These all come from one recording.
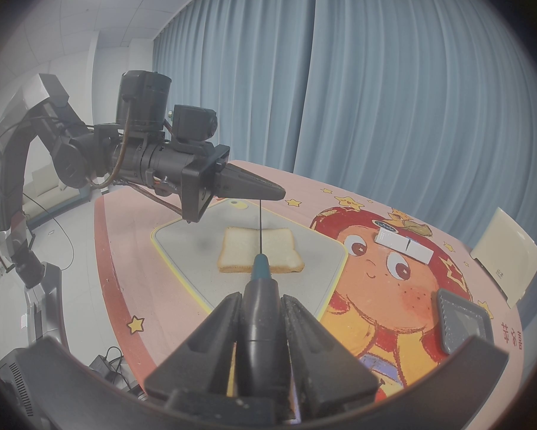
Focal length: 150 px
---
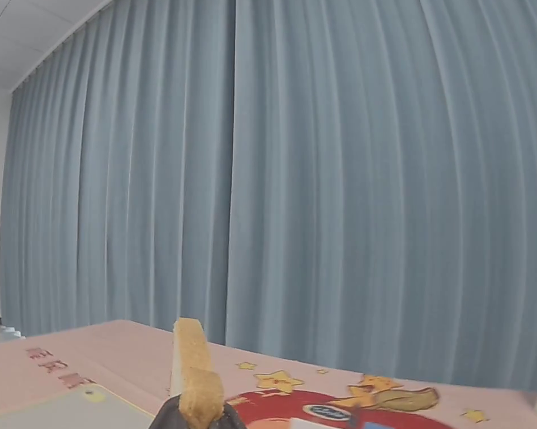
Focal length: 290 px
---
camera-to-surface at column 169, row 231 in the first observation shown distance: 21.3 cm
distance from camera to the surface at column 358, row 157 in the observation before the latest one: 80.4 cm
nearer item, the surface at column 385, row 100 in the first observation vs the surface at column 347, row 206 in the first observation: the surface at column 347, row 206 in the first observation
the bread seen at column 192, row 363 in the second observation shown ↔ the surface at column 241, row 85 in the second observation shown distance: 126.5 cm
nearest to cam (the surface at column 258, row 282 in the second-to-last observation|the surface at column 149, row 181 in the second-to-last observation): the surface at column 258, row 282 in the second-to-last observation
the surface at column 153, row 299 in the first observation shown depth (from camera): 12.2 cm
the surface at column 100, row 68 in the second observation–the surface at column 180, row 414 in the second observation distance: 231.6 cm
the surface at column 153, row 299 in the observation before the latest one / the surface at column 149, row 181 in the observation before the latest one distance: 12.0 cm
